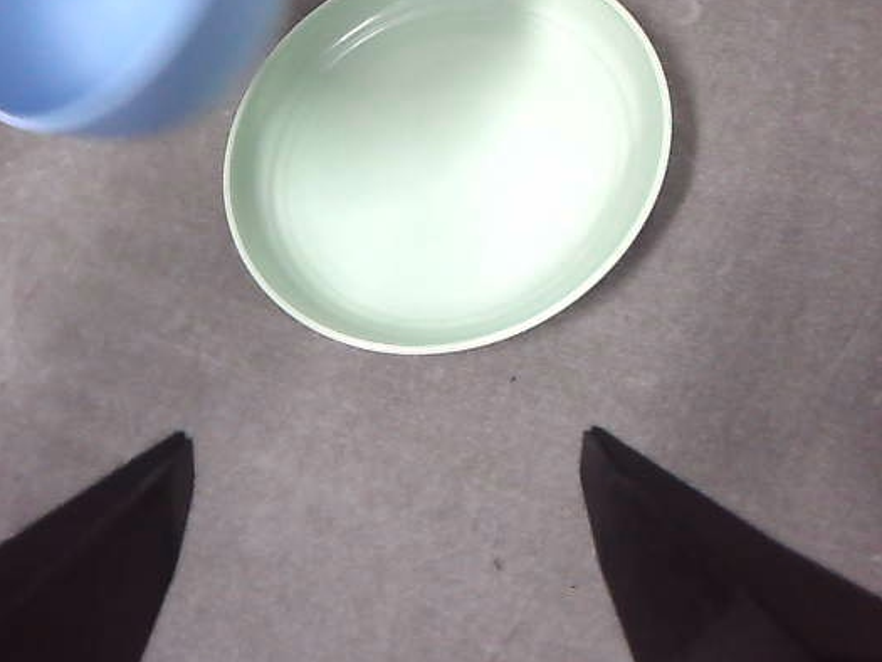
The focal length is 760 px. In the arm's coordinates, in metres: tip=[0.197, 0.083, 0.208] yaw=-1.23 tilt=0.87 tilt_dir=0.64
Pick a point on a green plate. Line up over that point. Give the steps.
Green plate: pixel (449, 150)
Spot straight below the gripper: (547, 561)
Gap right in the picture ≈ -0.028 m
Gap up in the picture ≈ 0.179 m
Picture right, in the arm's axes = (cos(yaw), sin(yaw)) = (cos(-1.23), sin(-1.23)) = (0.334, -0.942)
Picture up, in the arm's axes = (-sin(yaw), cos(yaw)) = (0.942, 0.334)
Move = gap right * picture right + gap up * picture up = -0.028 * (0.334, -0.942) + 0.179 * (0.942, 0.334) = (0.159, 0.086) m
Goal = tip + move = (0.197, 0.083) + (0.159, 0.086) = (0.356, 0.169) m
Length of the move = sqrt(0.159^2 + 0.086^2) = 0.181 m
Lined up before moving (within 0.02 m)? 0.181 >= 0.02, so no
